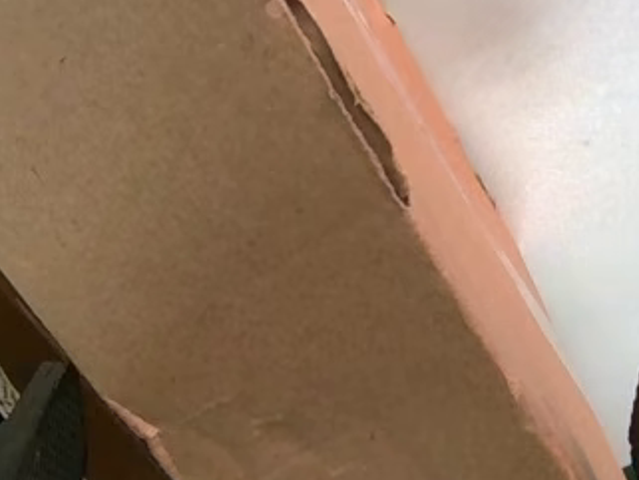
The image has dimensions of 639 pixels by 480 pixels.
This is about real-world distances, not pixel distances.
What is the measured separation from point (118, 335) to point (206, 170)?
2.8 centimetres

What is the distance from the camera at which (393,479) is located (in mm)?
126

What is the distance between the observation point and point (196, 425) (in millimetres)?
126

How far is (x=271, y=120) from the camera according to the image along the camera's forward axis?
0.362 feet

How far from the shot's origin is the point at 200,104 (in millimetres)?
111

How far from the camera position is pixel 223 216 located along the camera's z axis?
0.377 ft

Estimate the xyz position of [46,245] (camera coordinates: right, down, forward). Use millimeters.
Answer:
(-38, 1, 119)

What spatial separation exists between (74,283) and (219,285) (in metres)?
0.021

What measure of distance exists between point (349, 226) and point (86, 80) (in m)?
0.038

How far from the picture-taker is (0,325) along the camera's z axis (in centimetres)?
17.4

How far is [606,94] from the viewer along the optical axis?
1.245 feet

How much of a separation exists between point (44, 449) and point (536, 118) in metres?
0.300

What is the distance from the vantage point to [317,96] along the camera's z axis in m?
0.109

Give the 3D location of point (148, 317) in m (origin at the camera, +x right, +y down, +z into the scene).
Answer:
(-0.024, 0.011, 0.121)

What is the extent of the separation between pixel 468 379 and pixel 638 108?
0.295m

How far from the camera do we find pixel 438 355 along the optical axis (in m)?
0.119

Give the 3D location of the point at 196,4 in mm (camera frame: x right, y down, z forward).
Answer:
(-15, -28, 107)
